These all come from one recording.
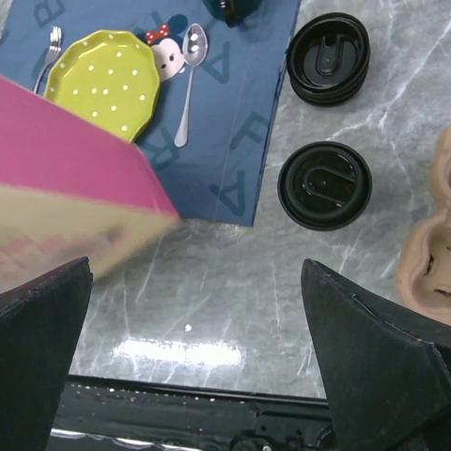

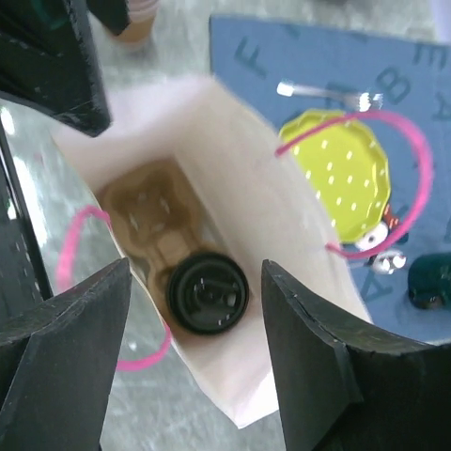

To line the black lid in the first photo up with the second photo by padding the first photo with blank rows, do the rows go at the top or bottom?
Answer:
top
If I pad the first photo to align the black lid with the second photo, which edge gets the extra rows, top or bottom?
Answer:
top
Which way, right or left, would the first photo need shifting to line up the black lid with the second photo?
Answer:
left
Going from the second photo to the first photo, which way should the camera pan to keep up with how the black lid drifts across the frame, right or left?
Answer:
right
